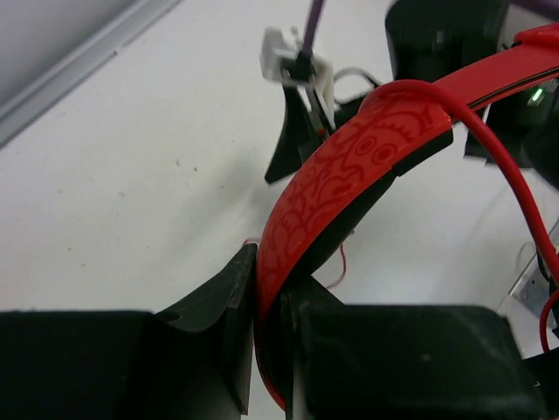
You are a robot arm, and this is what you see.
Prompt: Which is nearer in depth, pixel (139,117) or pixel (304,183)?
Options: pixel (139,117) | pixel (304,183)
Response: pixel (304,183)

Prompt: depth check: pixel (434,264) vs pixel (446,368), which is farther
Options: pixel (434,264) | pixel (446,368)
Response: pixel (434,264)

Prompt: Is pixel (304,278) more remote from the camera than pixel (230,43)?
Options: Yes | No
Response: No

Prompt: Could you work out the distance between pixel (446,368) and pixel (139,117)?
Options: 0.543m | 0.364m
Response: 0.543m

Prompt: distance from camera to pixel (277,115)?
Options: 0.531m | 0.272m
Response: 0.531m

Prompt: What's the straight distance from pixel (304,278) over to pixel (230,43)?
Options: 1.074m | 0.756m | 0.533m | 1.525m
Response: 0.533m

